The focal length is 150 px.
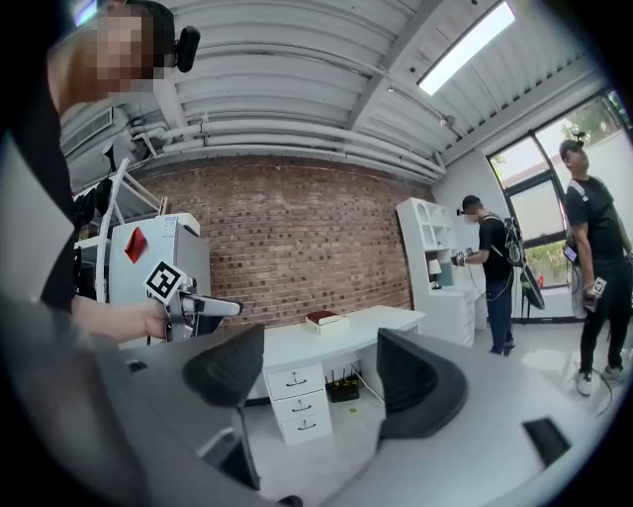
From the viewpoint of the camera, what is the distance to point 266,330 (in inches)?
44.03

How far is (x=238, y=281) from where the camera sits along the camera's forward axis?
115.8 cm

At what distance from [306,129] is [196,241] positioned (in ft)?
4.462

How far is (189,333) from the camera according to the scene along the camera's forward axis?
208 millimetres

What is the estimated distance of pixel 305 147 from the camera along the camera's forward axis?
144.1 centimetres

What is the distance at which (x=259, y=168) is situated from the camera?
1391 mm

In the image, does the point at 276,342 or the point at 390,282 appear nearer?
the point at 276,342

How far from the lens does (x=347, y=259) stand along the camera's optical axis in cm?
150.7

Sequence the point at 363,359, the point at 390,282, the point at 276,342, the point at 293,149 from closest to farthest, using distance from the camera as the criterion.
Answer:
the point at 276,342 < the point at 363,359 < the point at 293,149 < the point at 390,282

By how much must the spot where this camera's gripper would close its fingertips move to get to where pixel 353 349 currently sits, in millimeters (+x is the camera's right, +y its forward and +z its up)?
(200, 640, -474)

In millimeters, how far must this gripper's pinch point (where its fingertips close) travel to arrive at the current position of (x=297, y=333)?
1063

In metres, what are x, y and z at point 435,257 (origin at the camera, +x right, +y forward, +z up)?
(1.641, 1.789, -0.037)

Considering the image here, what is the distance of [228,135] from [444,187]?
3270 mm

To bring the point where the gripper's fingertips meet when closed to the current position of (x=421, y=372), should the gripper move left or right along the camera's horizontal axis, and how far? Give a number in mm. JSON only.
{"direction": "right", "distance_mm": 50}

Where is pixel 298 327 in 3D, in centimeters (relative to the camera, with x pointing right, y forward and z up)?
(-17.4, 114.7, -59.2)

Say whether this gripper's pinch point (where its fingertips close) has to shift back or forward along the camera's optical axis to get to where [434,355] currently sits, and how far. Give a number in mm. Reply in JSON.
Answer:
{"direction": "back", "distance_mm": 60}

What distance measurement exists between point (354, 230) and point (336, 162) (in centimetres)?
92.9

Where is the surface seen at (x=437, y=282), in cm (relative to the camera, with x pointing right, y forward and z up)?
(158.0, 166.7, -36.6)

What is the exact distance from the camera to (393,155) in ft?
5.543

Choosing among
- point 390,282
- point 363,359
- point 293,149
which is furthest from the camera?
point 390,282

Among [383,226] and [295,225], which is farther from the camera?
[383,226]

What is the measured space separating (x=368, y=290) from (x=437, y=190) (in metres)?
2.391

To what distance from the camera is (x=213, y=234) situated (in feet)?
3.772

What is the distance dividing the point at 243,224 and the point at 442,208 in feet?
8.780

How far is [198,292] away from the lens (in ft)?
2.631

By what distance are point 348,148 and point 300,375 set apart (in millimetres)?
2093

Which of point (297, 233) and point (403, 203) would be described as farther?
point (403, 203)
